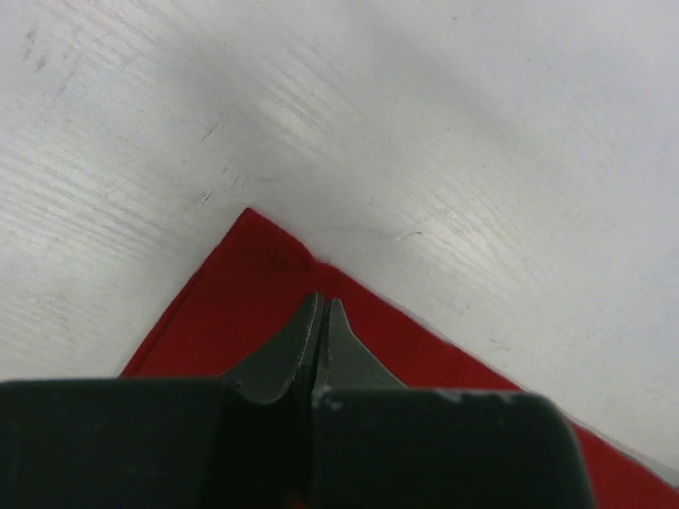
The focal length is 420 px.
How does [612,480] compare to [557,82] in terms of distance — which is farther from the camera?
[612,480]

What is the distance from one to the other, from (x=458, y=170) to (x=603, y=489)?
25.7 centimetres

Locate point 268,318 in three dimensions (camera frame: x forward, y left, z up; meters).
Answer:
(0.170, 0.028, -0.024)

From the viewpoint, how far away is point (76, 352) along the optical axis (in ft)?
0.51

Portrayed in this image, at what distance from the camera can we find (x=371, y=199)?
6.34 inches

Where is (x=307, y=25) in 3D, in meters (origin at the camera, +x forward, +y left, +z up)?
(0.132, 0.010, 0.074)

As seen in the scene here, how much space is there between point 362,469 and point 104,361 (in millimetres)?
161

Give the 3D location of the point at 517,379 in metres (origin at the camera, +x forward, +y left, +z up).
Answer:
(0.222, -0.097, -0.064)

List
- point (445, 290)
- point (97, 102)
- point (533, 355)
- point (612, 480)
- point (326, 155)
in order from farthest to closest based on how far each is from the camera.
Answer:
point (612, 480) → point (533, 355) → point (445, 290) → point (326, 155) → point (97, 102)

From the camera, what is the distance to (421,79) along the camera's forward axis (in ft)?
0.48

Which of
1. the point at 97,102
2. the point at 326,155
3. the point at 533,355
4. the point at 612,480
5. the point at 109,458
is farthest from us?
the point at 612,480

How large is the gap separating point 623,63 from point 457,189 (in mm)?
82

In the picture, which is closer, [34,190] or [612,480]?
[34,190]

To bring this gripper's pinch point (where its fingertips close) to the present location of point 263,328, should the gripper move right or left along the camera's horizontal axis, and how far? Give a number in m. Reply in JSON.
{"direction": "left", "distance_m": 0.025}

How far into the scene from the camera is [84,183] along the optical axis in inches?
5.26

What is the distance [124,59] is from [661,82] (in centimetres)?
20.5

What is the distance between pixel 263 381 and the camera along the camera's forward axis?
0.08 m

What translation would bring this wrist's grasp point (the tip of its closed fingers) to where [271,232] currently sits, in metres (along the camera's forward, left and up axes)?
(0.007, 0.020, 0.027)

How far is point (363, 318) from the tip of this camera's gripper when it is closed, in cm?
3.7

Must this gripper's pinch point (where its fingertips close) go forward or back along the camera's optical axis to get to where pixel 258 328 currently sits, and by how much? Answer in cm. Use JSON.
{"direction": "forward", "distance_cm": 2.1}

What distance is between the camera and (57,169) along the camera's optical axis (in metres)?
0.13

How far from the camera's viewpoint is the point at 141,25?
121 mm

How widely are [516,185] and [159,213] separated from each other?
141 millimetres

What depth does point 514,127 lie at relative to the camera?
164mm

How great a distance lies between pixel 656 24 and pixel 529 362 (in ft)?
0.52

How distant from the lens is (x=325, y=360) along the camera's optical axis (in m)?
0.09
